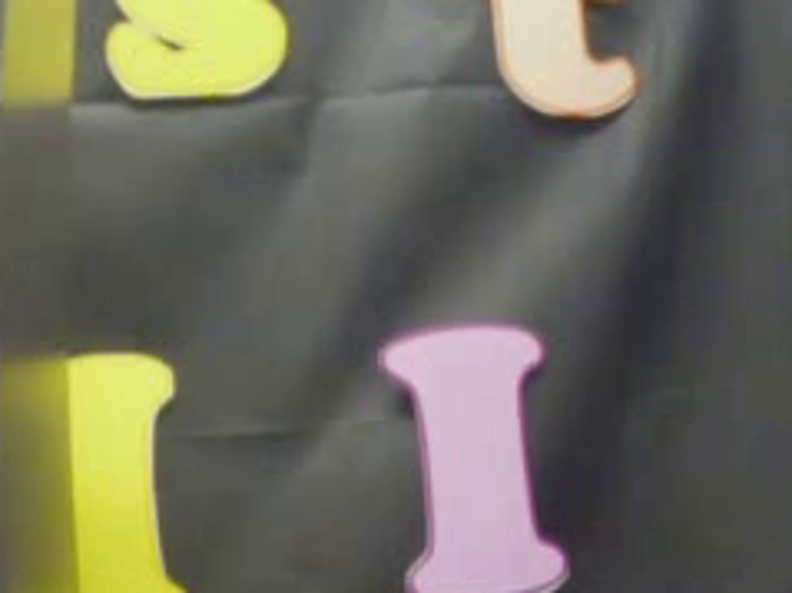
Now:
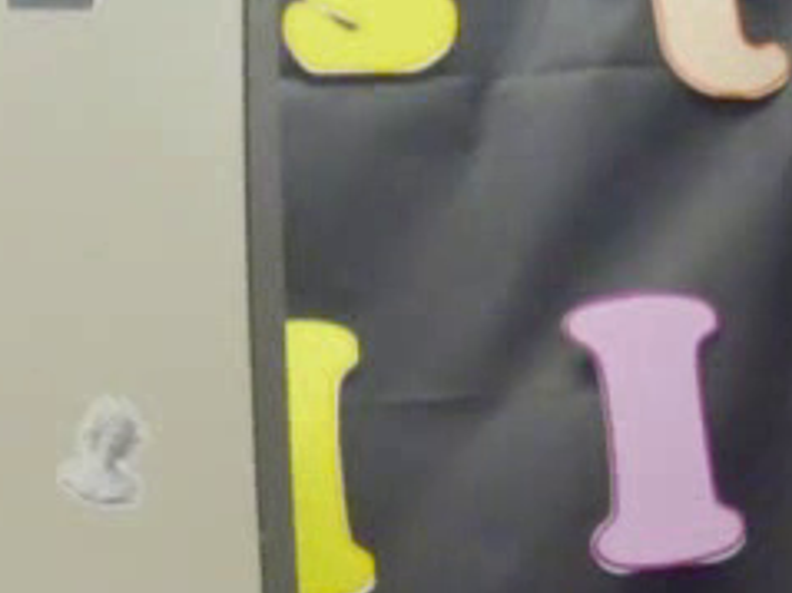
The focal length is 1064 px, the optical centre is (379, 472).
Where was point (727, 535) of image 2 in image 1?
[548, 571]
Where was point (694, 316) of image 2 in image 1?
[519, 348]
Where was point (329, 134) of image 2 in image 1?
[146, 160]
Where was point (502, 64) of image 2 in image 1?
[332, 84]
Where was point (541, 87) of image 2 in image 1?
[373, 108]
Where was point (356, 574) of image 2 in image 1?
out of view
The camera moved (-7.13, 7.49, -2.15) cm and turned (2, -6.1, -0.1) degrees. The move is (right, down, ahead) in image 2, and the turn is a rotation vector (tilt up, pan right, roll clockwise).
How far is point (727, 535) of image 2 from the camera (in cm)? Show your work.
In image 1: (548, 571)
Lens distortion: too large to triangulate
Estimated depth ≈ 101.0 cm
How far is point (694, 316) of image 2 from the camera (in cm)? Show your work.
In image 1: (519, 348)
Lens distortion: too large to triangulate
Estimated depth ≈ 102.9 cm
